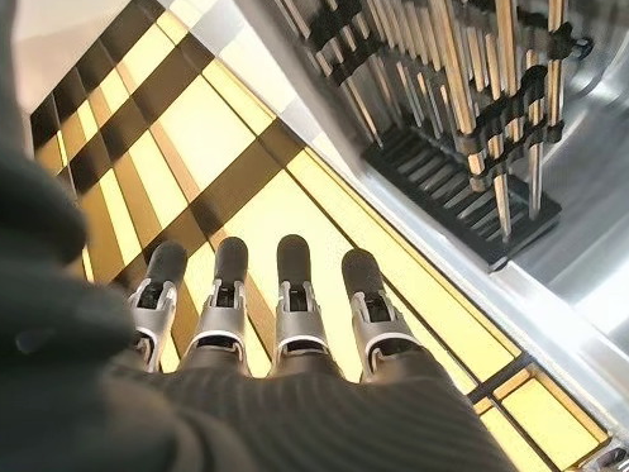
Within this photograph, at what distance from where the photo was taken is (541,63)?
0.870 ft

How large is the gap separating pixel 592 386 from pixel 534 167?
7.40 inches

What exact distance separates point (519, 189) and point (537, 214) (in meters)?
0.030

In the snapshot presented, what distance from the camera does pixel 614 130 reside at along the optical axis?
38.3 cm

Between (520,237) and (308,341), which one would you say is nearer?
(308,341)

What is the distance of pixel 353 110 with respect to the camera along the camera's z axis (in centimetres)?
43.8

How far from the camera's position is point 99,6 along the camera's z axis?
1.277 meters

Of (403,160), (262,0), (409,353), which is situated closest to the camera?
(409,353)

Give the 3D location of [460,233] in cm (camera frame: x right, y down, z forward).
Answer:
(14.3, -0.2, 40.8)

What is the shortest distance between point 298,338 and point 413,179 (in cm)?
38.3

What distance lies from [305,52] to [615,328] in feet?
1.161

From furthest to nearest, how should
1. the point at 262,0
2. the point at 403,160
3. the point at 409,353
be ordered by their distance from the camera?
the point at 403,160, the point at 262,0, the point at 409,353

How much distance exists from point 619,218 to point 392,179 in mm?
201

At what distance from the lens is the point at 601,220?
0.372 meters

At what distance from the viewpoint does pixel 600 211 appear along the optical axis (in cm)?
37.5

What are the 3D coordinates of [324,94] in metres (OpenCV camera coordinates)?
(0.009, -0.151, 0.411)

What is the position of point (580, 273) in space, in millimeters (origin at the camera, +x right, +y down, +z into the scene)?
(226, 33, 363)

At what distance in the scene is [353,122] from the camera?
0.451 metres

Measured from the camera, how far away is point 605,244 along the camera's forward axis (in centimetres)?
36.4

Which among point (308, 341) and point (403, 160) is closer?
point (308, 341)

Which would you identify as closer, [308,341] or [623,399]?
[308,341]

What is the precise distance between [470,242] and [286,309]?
338 millimetres

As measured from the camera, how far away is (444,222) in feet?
1.375
